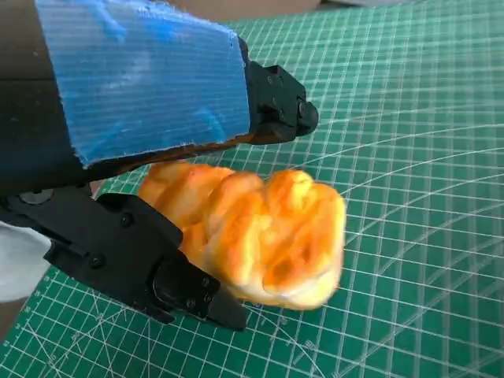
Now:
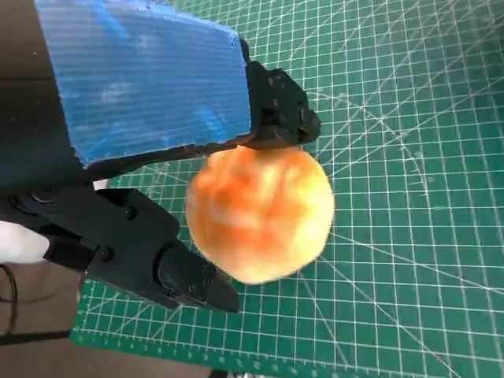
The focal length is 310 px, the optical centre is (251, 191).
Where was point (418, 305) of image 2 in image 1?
out of view
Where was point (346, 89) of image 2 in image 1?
[318, 335]
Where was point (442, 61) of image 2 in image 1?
[470, 345]
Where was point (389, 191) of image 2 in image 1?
out of view
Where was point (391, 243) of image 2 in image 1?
out of view
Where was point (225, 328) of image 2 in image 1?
out of view
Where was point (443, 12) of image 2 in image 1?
[483, 253]
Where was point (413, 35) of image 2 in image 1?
[433, 275]
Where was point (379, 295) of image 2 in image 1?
out of view
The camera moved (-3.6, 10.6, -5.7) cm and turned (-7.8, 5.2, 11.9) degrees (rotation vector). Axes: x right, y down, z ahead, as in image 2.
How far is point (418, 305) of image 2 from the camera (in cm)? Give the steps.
In image 1: out of view, so can't triangulate
Depth ≈ 14.7 cm
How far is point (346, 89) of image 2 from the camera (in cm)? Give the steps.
In image 1: (318, 335)
Lens distortion: small
With the camera's turn undone = (318, 335) rotated by (7.8, -5.2, -11.9) degrees = (309, 272)
Disparity in y = 272 − 89 = 183 px
Pixels from centre = 272 − 191 = 81 px
Depth = (focal length × move down − pixels from centre × move ahead) / disparity = (310 × 10.6 − 81 × (-5.7)) / 183 = (3286 − (-461.7)) / 183 = 3747.7 / 183 = 20.5 cm
